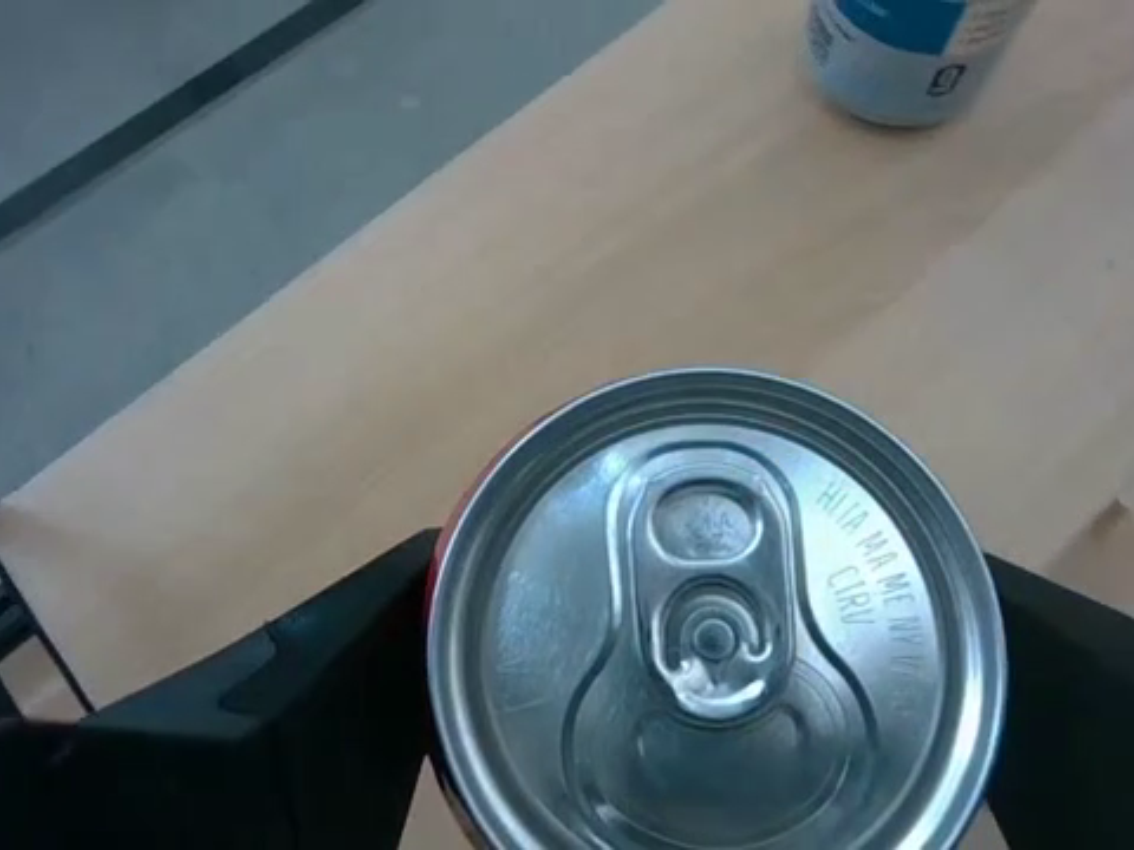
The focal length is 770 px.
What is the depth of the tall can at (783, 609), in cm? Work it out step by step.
Real size ≈ 5.4 cm
Edge pixels: (431, 609), (995, 609)
Size in the image = 995 − 431 = 564 px
Depth = focal length × real size ÷ size in the image = 770 × 5.4 ÷ 564 = 7.4 cm
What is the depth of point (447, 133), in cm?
138.1
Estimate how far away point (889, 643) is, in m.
0.07
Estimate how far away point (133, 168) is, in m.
1.39
